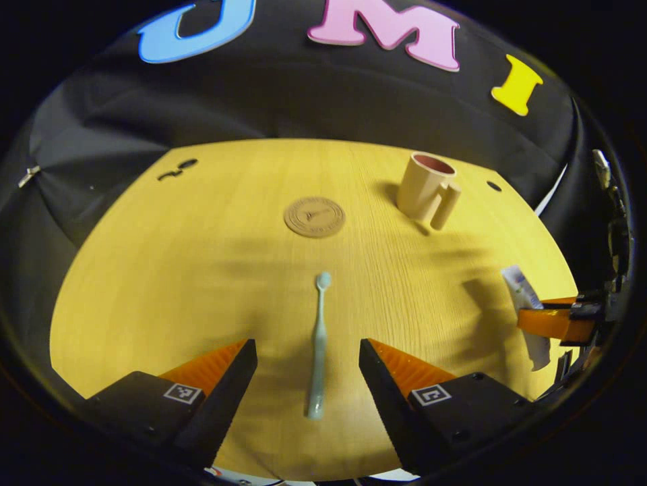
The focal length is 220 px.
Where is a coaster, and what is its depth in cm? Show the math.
Pixel: (315, 217)
Edges: (283, 217), (345, 217)
Size in pixels = 345 - 283 = 62 px
True size ≈ 9.2 cm
Distance = focal length * true size / size in pixels = 220 * 9.2 / 62 = 32.6 cm
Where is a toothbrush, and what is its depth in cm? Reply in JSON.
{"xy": [319, 345], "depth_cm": 19.4}
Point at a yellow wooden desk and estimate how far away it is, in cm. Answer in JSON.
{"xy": [182, 271], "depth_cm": 24.4}
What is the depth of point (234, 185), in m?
0.366
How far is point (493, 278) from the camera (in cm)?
24.3
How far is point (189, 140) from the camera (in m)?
0.468
